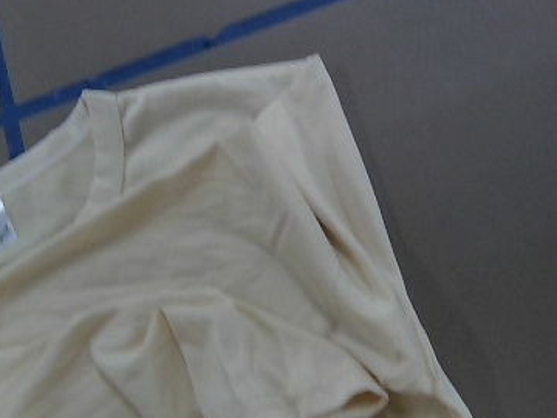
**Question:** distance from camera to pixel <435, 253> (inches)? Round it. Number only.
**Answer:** 14

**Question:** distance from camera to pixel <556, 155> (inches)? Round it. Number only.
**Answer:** 14

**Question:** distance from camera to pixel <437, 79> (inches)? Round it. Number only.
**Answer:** 15

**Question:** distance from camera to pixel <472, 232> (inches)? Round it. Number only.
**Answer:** 14

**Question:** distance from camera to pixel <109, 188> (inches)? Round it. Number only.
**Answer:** 16

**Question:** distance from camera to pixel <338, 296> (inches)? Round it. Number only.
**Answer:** 15

